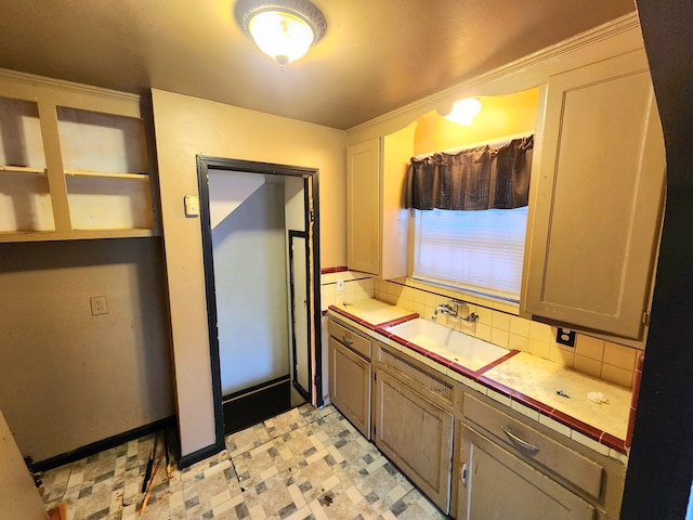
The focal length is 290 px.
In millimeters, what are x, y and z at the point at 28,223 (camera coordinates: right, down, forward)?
(-1749, -200, 1609)

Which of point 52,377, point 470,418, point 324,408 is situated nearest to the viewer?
point 470,418

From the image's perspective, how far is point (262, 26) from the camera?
1.03m

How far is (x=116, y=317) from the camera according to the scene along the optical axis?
1990 millimetres

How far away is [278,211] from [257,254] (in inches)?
18.5

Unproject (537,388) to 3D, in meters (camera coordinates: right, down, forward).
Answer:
(0.85, 0.57, 1.29)

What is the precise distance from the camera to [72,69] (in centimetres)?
141

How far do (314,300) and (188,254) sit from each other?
100 centimetres

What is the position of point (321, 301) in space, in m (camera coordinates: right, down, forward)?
(-0.21, 0.34, 2.41)

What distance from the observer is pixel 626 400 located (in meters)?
1.20

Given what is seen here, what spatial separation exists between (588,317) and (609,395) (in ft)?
1.24

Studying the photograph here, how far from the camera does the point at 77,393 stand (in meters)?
1.93

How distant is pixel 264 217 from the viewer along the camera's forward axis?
285 cm

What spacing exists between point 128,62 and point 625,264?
224 cm

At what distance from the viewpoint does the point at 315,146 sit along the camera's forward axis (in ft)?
7.34

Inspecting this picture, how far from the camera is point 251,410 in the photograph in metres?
2.67

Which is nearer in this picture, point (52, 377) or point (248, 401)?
point (52, 377)

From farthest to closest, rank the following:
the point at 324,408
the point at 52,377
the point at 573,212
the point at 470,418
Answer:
the point at 324,408 > the point at 52,377 > the point at 470,418 > the point at 573,212

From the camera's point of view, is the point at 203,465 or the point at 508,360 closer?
the point at 508,360

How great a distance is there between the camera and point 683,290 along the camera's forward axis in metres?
0.43

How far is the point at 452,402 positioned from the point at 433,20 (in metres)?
1.66

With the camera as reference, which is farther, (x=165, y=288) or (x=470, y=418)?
(x=165, y=288)

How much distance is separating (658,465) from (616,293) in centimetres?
84
